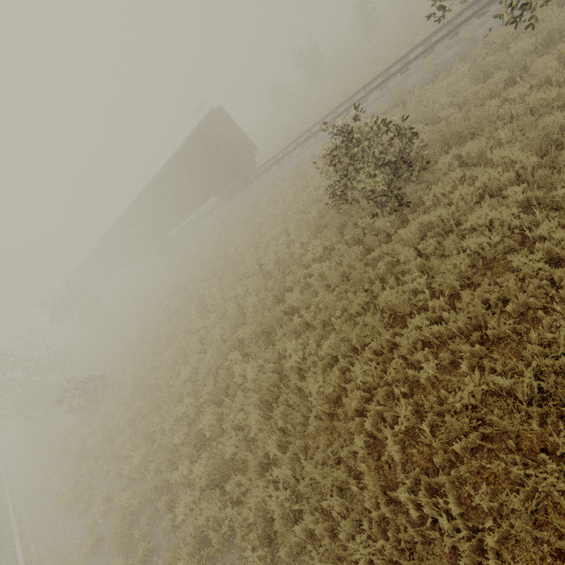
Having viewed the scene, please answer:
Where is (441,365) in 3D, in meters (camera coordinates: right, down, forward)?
(2.83, 1.47, 5.02)

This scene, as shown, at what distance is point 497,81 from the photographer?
8273 millimetres

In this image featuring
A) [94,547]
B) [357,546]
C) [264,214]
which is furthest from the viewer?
[264,214]

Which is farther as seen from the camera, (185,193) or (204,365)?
(185,193)

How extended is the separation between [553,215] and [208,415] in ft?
29.2

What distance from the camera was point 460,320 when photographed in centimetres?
486

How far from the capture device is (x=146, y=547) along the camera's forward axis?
6.61 metres

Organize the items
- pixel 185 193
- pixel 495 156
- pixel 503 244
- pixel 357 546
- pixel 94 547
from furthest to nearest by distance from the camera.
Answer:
pixel 185 193 > pixel 94 547 > pixel 495 156 > pixel 503 244 > pixel 357 546

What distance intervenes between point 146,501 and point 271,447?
4.81 metres

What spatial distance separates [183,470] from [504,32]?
54.0ft

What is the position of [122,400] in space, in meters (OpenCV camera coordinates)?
(-7.11, 5.23, 12.53)

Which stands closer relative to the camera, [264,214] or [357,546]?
[357,546]

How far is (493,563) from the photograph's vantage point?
3.19 m

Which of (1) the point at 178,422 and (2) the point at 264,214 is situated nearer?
(1) the point at 178,422

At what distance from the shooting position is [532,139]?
6.04m

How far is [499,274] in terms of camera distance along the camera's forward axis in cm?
531

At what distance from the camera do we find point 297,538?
466cm

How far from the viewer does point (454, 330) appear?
16.0 ft

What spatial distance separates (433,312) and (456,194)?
298cm

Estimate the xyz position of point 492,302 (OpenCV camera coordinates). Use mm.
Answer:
(3615, 342, 4871)

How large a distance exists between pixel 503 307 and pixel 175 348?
1153 centimetres

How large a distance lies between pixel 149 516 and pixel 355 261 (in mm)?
8705

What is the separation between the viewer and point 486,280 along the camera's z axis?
203 inches
